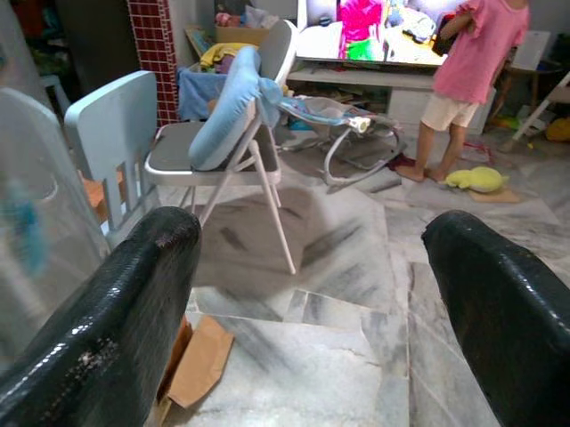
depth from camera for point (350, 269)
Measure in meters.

Approx. 1.267 m.

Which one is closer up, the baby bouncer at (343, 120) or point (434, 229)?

Point (434, 229).

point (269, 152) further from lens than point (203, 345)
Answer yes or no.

Yes.

